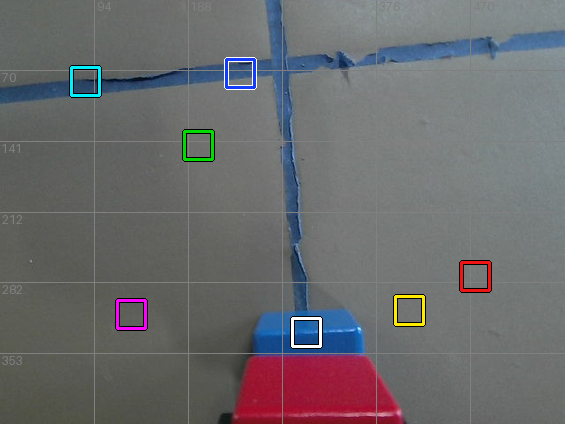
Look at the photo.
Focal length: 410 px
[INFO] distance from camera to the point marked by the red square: 23.4 centimetres
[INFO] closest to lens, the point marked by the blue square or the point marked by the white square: The point marked by the white square
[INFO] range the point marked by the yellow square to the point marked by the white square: 7.8 centimetres
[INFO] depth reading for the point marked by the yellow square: 23.4 centimetres
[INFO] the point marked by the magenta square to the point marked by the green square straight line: 10.5 centimetres
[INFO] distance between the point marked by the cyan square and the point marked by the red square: 25.5 centimetres
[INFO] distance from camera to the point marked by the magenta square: 23.7 centimetres
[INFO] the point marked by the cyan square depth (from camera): 24.4 centimetres
